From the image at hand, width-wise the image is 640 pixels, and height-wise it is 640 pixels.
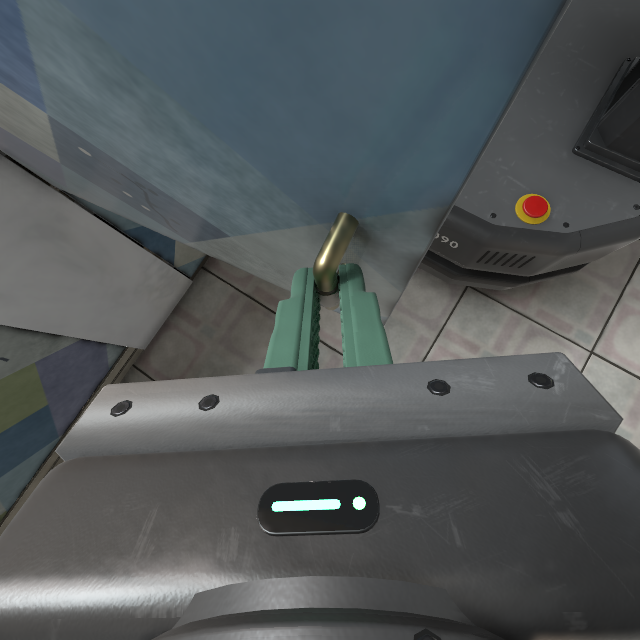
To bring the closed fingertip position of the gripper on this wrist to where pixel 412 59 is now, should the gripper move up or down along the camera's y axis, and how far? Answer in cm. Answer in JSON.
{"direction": "up", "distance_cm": 3.3}

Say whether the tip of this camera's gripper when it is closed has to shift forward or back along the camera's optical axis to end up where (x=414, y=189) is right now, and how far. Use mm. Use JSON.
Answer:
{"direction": "back", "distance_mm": 62}

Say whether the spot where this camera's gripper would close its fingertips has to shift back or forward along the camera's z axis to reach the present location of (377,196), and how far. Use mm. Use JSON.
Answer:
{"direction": "back", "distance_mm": 50}

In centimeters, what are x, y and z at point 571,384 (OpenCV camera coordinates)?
(5.1, 1.3, 6.7)

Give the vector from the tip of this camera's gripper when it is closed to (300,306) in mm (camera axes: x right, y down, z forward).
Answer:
(-12, 13, -36)

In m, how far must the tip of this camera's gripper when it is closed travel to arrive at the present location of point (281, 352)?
0.066

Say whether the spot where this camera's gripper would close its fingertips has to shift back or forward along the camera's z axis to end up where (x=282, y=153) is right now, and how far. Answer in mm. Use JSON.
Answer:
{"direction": "back", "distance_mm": 48}

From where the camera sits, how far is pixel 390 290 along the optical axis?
200 millimetres

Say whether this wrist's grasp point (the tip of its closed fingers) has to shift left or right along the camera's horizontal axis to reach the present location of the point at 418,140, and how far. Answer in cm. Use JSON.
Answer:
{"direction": "right", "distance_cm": 2.0}

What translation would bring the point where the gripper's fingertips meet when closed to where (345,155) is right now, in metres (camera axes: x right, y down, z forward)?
(0.003, -0.032, -0.062)

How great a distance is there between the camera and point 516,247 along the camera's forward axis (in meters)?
0.480

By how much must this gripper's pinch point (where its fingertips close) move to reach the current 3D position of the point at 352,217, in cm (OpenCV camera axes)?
(0.9, -2.4, -2.9)

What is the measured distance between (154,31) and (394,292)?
0.156 m

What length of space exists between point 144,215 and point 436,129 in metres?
0.324

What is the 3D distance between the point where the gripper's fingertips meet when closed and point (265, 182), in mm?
54

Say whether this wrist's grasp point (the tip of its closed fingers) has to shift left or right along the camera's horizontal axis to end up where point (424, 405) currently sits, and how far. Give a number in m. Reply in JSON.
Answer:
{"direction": "right", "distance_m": 0.017}

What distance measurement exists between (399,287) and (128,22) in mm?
152

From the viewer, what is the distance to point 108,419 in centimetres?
7.3

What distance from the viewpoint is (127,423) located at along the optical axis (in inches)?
2.81

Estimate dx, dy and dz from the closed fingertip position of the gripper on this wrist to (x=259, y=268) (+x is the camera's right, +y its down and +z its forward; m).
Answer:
(-0.062, -0.031, 0.150)
